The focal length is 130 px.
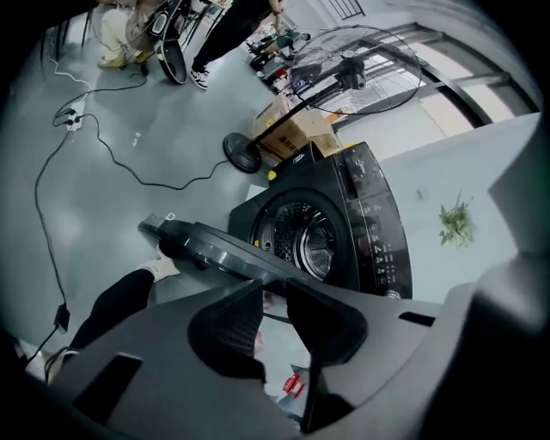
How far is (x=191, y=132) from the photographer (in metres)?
0.773

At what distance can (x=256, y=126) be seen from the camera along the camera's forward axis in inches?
47.92

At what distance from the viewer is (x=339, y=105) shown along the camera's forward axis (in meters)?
1.543

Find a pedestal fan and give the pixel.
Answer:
(352, 74)

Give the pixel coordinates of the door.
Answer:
(214, 249)

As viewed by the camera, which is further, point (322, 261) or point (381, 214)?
point (322, 261)

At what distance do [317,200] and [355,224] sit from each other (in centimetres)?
15.5

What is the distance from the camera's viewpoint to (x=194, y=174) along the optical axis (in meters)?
0.752

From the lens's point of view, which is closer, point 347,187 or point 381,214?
point 381,214

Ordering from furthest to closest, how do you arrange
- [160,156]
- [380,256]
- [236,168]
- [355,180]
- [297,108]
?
[236,168] → [297,108] → [160,156] → [355,180] → [380,256]

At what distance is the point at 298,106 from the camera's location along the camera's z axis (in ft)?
2.358

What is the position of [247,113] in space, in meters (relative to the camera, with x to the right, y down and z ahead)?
(-0.340, -1.252, 1.292)

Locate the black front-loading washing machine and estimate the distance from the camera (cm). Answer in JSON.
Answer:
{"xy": [356, 219], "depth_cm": 33.0}

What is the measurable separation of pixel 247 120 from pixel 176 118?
31.81 inches

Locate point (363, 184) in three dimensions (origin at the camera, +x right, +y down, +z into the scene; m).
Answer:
(0.257, -0.100, 0.334)

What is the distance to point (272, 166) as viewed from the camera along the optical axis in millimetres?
1390

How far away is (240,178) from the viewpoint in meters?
1.020

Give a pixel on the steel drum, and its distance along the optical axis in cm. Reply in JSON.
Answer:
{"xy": [314, 241], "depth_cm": 88.4}

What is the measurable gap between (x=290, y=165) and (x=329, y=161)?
779 millimetres

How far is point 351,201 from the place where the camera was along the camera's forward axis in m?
0.348

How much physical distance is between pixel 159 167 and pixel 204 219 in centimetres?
43.1
